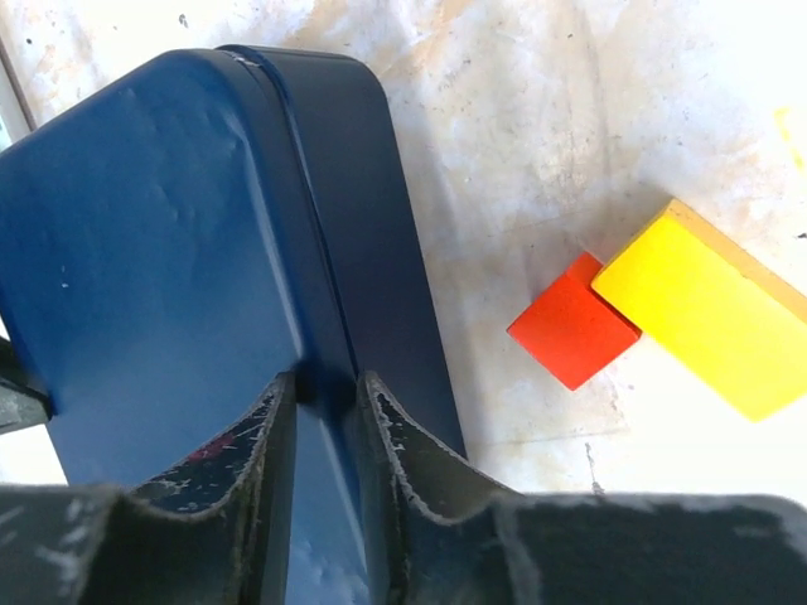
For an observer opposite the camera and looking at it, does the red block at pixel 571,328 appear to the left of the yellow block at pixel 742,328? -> no
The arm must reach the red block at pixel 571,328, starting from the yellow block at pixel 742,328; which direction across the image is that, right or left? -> left
